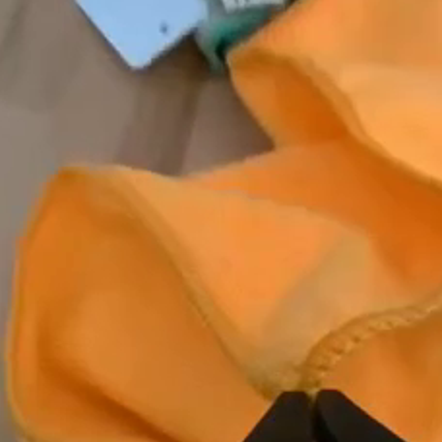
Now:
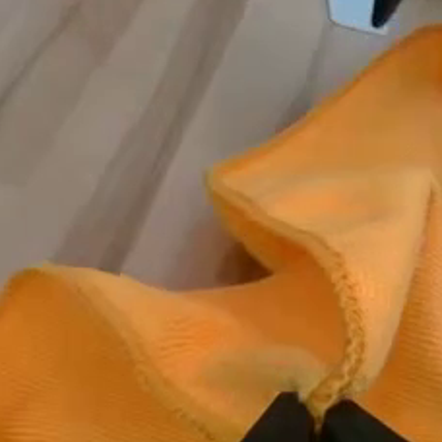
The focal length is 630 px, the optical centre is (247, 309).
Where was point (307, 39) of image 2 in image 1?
out of view
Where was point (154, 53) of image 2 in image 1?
out of view
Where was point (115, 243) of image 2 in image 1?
[162, 167]
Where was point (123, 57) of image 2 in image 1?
out of view
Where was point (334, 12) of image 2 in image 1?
out of view
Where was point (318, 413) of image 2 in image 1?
on the gripper
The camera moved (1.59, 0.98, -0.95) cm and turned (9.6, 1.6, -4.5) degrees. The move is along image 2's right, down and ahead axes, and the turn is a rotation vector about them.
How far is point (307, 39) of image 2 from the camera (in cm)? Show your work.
Same point in image 1: out of view, so can't triangulate
Depth ≈ 32.5 cm
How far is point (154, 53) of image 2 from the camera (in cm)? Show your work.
Same point in image 1: out of view, so can't triangulate
Depth ≈ 29.0 cm
